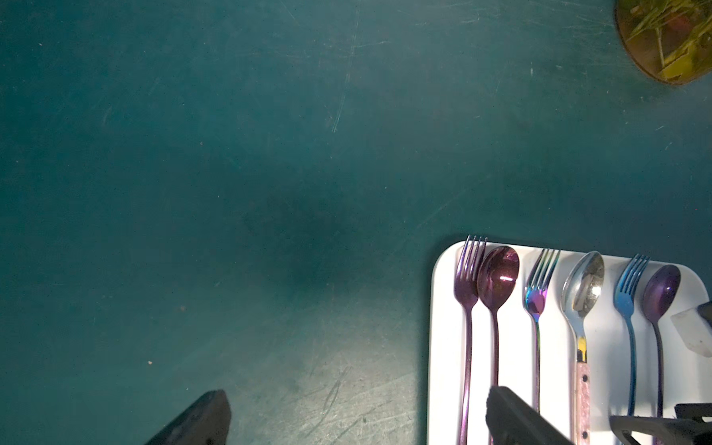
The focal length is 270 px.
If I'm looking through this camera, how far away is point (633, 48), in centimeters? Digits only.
32.4
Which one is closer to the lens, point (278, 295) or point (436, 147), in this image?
point (278, 295)
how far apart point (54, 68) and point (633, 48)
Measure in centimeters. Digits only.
58.5
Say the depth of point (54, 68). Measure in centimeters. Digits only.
22.4
